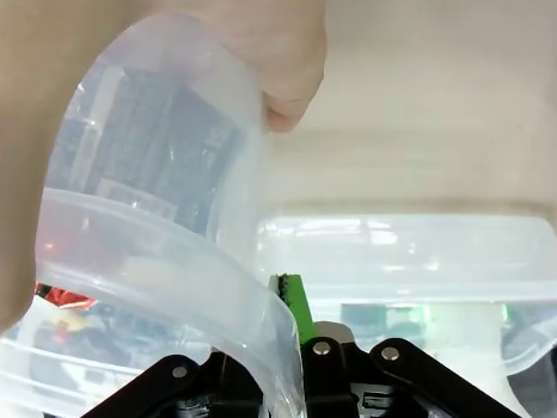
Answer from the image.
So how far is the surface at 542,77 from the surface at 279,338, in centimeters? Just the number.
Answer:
27.1
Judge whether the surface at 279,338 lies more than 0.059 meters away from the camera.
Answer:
Yes.
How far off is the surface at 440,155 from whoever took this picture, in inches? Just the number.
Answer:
12.9
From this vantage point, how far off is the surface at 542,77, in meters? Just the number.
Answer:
0.259
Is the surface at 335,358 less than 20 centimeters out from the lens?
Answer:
Yes.
